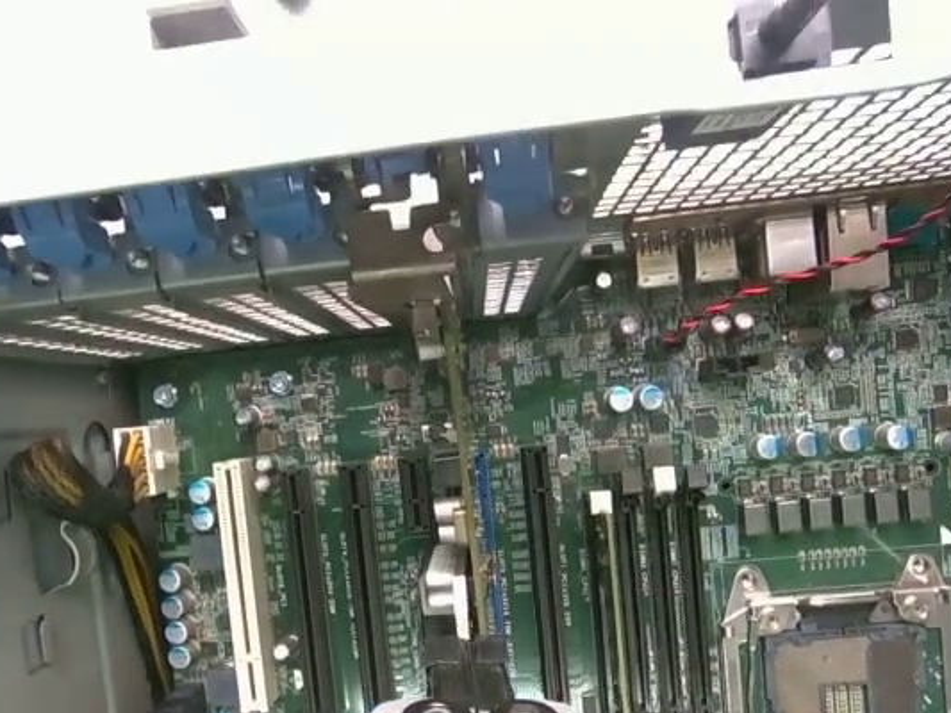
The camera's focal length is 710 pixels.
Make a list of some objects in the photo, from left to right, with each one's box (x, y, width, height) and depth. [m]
1. blue plastic latch: [12, 200, 100, 71]; 0.122 m
2. blue plastic latch: [125, 184, 91, 74]; 0.121 m
3. silver cylindrical capacitor: [159, 561, 34, 33]; 0.242 m
4. white expansion slot: [212, 458, 66, 255]; 0.235 m
5. blue plastic latch: [230, 169, 97, 75]; 0.120 m
6. black expansion slot: [339, 463, 55, 246]; 0.239 m
7. blue plastic latch: [476, 134, 79, 87]; 0.119 m
8. black expansion slot: [521, 447, 48, 255]; 0.236 m
9. black expansion slot: [614, 488, 37, 225]; 0.227 m
10. silver cylindrical capacitor: [787, 430, 32, 28]; 0.224 m
11. silver cylindrical capacitor: [830, 424, 34, 31]; 0.223 m
12. silver cylindrical capacitor: [874, 421, 38, 30]; 0.222 m

